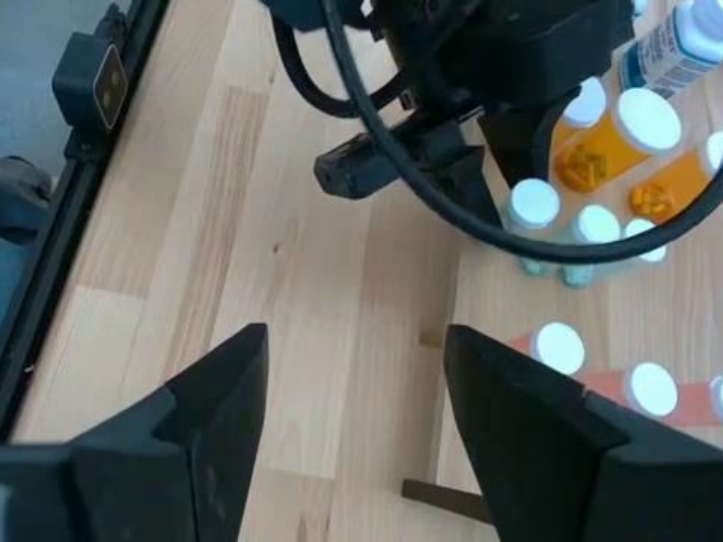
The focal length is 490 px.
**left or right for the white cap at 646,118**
right

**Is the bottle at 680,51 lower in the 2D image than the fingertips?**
no

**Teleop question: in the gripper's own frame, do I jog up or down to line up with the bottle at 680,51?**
up

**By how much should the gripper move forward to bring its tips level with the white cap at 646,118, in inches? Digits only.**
9

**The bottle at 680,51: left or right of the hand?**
right

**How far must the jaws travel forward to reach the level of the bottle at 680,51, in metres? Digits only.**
0.30

